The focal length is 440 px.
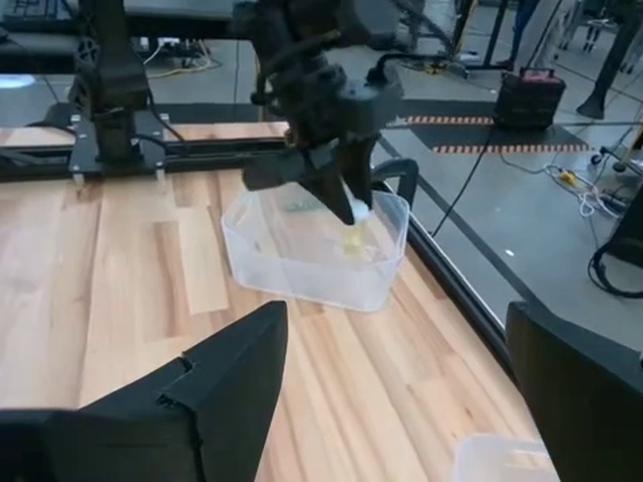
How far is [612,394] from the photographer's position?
64 mm

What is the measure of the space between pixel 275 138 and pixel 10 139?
411mm

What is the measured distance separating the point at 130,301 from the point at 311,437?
242mm

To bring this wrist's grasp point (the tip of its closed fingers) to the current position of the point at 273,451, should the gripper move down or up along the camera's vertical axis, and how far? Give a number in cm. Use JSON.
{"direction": "down", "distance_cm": 15.2}

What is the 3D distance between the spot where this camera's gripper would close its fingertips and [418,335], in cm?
37.5

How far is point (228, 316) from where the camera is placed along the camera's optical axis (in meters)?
0.47

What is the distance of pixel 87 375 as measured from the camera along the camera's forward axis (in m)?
0.40

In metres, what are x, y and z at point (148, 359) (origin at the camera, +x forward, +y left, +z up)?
(0.417, 0.160, -0.110)

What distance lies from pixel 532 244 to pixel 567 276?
0.25 meters

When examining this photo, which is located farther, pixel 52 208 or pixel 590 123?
pixel 590 123

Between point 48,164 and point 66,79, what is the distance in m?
0.44

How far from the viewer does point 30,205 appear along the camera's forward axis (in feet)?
1.95

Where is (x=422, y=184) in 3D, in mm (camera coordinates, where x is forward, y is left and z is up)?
(2450, -584, 327)

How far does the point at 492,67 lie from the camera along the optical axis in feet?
14.38

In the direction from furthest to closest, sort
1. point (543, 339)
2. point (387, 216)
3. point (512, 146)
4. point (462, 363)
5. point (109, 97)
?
point (512, 146), point (109, 97), point (387, 216), point (462, 363), point (543, 339)

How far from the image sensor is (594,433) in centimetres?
6.9

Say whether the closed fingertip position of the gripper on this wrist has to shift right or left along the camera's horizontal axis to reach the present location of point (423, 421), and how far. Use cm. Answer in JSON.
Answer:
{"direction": "right", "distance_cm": 7.2}

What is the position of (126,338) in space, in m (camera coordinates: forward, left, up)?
(0.435, 0.186, -0.094)

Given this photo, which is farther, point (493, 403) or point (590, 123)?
point (590, 123)

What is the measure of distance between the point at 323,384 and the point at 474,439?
16.0 cm

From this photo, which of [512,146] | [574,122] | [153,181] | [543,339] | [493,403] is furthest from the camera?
[574,122]

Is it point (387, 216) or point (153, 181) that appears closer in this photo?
point (387, 216)

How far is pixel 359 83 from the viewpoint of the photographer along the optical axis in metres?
0.38

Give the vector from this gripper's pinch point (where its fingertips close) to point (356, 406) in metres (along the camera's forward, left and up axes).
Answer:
(0.283, -0.012, -0.131)

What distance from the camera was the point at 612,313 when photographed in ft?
5.62

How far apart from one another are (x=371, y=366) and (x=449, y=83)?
4.21 m

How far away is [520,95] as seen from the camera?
3136 millimetres
